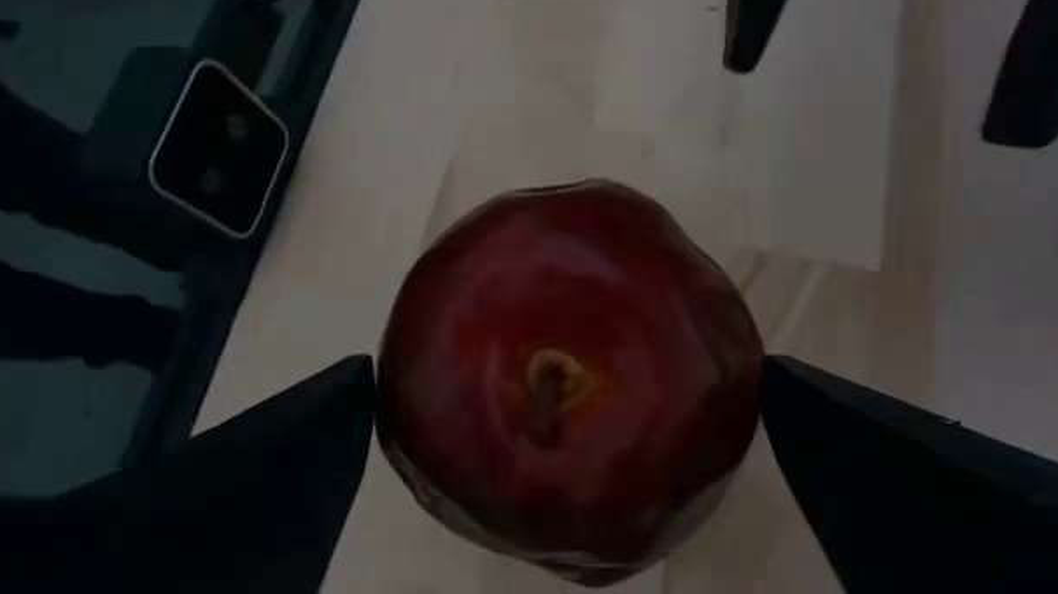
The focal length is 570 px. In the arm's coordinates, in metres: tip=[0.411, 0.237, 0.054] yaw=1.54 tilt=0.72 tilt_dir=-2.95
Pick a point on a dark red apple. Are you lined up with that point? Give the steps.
Dark red apple: at (571, 356)
Going straight down, the gripper lands at: (574, 379)
Gap right in the image ~ 0.002 m
Gap up in the image ~ 0.000 m
Image right, in the arm's axes = (cos(yaw), sin(yaw)) = (cos(1.54), sin(1.54)) = (0.031, 1.000)
Image up, in the arm's axes = (-sin(yaw), cos(yaw)) = (-1.000, 0.031)
Move = gap right * image right + gap up * image up = 0.002 * (0.031, 1.000) + 0.000 * (-1.000, 0.031) = (0.000, 0.002) m
Target = tip + move = (0.411, 0.237) + (0.000, 0.002) = (0.411, 0.239) m
Distance to move = sqrt(0.000**2 + 0.002**2) = 0.002 m
Lined up (within 0.02 m)? 0.002 < 0.02, so yes
